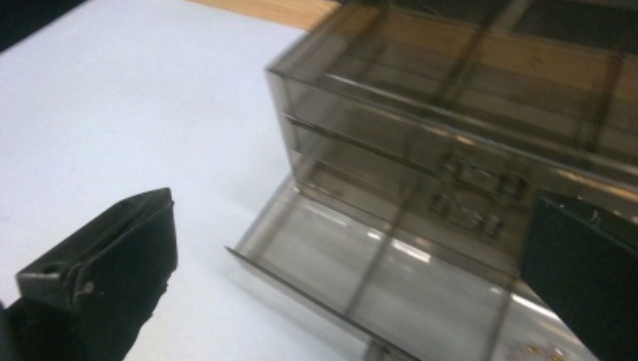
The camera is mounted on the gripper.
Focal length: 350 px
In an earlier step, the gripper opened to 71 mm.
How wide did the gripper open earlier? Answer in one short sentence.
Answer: The gripper opened to 71 mm.
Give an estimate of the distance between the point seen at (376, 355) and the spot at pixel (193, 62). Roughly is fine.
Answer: About 34 cm.
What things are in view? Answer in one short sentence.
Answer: A see-through box with drawers, a pale tabletop and two dark gripper fingers are in view.
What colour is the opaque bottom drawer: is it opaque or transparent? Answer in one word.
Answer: Transparent
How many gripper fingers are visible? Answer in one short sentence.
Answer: Two gripper fingers are visible.
